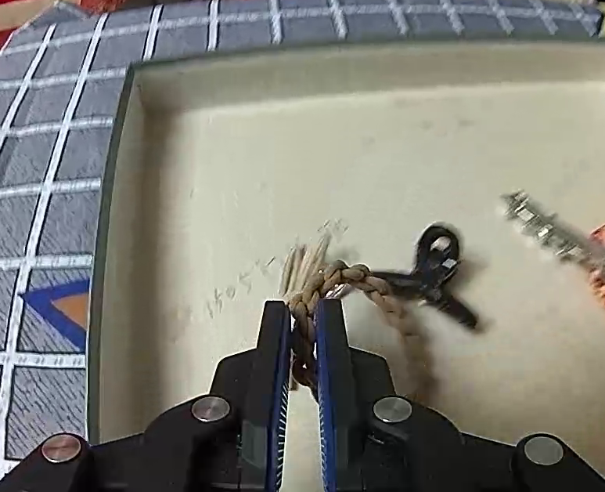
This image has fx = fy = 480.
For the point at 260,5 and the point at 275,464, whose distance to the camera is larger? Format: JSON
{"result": "point at 260,5"}
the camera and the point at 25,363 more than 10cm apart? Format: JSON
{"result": true}
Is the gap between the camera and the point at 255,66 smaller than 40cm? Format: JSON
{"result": true}
